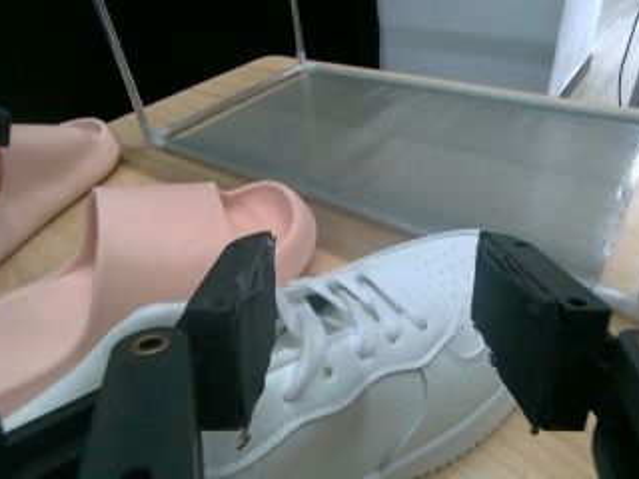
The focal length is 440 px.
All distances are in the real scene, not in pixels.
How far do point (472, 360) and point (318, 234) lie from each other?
0.591 ft

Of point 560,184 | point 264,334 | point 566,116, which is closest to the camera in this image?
point 264,334

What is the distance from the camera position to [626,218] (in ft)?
0.98

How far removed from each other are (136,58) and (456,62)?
119.0 cm

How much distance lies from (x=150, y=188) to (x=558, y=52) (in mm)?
1692

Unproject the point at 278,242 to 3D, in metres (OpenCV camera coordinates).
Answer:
(-0.027, 0.002, 0.294)

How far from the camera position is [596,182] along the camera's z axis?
1.089 feet

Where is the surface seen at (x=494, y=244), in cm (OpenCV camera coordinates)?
(3.9, 0.1, 9.4)

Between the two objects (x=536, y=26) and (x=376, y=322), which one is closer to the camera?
(x=376, y=322)

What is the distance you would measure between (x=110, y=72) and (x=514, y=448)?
1.27 metres

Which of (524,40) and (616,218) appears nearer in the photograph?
(616,218)

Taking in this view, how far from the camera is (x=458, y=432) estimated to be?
176 mm

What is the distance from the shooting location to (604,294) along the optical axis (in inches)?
9.43

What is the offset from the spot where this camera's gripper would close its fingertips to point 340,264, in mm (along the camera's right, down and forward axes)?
(1, 11, 189)

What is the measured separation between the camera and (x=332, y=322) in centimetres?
16.1

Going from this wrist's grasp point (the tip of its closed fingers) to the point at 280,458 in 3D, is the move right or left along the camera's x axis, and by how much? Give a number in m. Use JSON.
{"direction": "left", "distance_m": 0.024}

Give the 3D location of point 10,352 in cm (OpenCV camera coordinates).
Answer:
(-16.5, 6.1, 23.9)

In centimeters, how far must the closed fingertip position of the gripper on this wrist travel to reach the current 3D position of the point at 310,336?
3.6

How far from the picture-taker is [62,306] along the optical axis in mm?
262

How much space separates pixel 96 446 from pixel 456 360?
14.0cm

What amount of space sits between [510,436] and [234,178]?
0.31 meters

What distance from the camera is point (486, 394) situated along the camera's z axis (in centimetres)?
17.7

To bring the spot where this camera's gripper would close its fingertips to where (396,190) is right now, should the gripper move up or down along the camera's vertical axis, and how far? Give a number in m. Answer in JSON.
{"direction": "up", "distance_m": 0.047}

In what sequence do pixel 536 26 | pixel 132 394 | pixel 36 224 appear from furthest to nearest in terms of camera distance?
1. pixel 536 26
2. pixel 36 224
3. pixel 132 394

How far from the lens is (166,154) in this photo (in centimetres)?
46.8

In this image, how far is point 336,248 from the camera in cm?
31.5

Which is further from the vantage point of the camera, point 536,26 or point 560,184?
point 536,26
